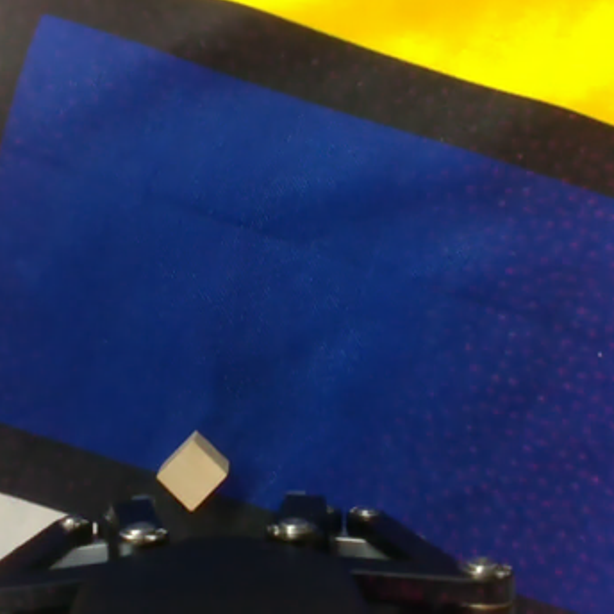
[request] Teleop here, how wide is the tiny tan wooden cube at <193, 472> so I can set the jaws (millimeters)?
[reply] Just about 22 millimeters.
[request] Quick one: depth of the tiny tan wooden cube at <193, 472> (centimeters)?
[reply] 30.1 centimeters.
